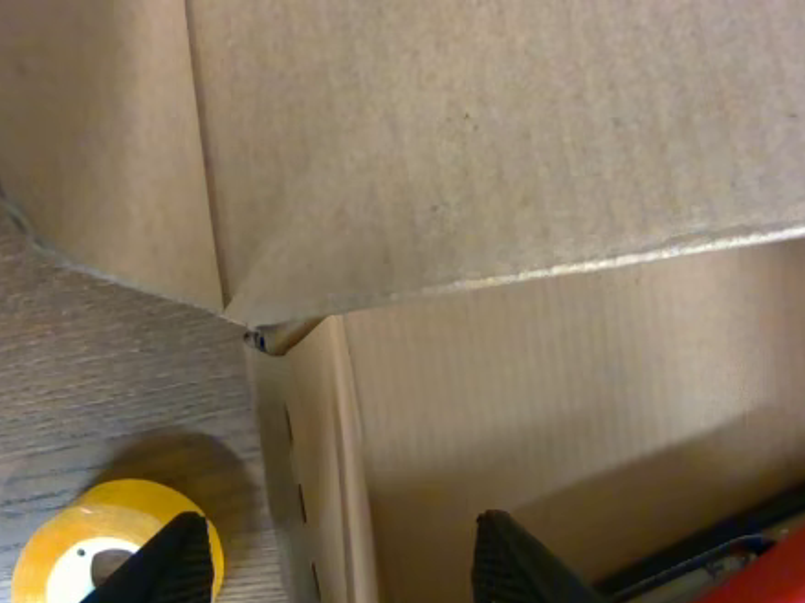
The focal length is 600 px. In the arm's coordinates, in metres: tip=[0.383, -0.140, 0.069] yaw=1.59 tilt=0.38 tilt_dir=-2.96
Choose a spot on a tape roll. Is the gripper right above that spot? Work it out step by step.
Tape roll: pixel (121, 512)
Where the gripper would land: (362, 424)
Gap right in the picture ~ -0.063 m
Gap up in the picture ~ -0.021 m
Picture right, in the arm's axes = (cos(yaw), sin(yaw)) = (cos(1.59), sin(1.59)) = (-0.019, 1.000)
Picture up, in the arm's axes = (-sin(yaw), cos(yaw)) = (-1.000, -0.019)
Move = gap right * picture right + gap up * picture up = -0.063 * (-0.019, 1.000) + (-0.021) * (-1.000, -0.019) = (0.022, -0.063) m
Target = tip + move = (0.383, -0.140) + (0.022, -0.063) = (0.405, -0.203) m
Distance to move = sqrt(0.022**2 + (-0.063)**2) = 0.067 m
Lined up (within 0.02 m)? 0.067 >= 0.02, so no
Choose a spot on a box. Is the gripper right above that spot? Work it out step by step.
Box: pixel (308, 162)
Where the gripper would land: (362, 424)
Gap right in the picture ~ -0.003 m
Gap up in the picture ~ 0.056 m
Picture right, in the arm's axes = (cos(yaw), sin(yaw)) = (cos(1.59), sin(1.59)) = (-0.019, 1.000)
Picture up, in the arm's axes = (-sin(yaw), cos(yaw)) = (-1.000, -0.019)
Move = gap right * picture right + gap up * picture up = -0.003 * (-0.019, 1.000) + 0.056 * (-1.000, -0.019) = (-0.056, -0.004) m
Target = tip + move = (0.383, -0.140) + (-0.056, -0.004) = (0.327, -0.144) m
Distance to move = sqrt((-0.056)**2 + (-0.004)**2) = 0.056 m
Lined up (within 0.02 m)? 0.056 >= 0.02, so no
